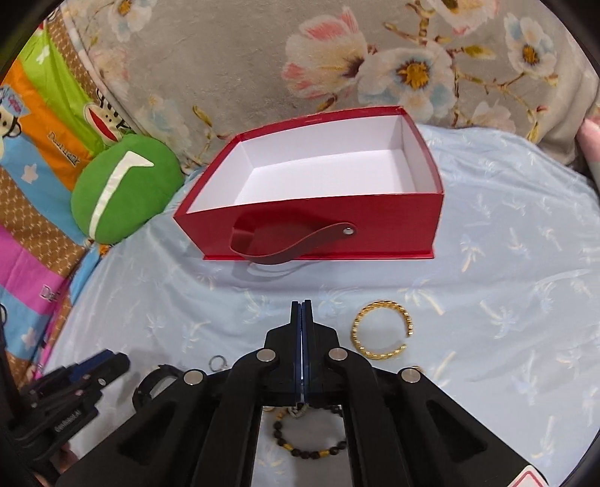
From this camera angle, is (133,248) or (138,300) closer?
(138,300)

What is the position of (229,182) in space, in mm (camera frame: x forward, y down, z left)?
(404, -129, 133)

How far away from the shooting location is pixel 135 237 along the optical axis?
481 mm

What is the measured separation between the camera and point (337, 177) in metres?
0.373

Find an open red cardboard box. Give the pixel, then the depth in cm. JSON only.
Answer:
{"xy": [311, 221], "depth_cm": 23.8}

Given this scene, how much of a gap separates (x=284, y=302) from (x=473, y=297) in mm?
207

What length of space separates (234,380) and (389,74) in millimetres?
508

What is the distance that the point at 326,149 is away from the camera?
0.415m

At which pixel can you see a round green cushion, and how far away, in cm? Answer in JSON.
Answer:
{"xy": [124, 187], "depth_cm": 47.0}

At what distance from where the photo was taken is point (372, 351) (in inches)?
7.46

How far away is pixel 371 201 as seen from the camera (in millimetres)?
200

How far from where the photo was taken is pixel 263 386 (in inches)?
2.65

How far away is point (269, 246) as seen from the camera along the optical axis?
0.270 metres

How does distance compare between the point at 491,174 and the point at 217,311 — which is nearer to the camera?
the point at 217,311

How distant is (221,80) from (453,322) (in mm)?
569

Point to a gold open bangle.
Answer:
(381,330)

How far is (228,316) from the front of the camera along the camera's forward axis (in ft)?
0.833

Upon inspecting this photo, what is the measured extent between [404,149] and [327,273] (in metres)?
0.274

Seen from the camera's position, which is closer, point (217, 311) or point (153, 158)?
point (217, 311)

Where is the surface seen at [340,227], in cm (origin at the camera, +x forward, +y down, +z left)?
(23.2, -2.5, -3.9)

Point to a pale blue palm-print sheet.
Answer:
[506,300]
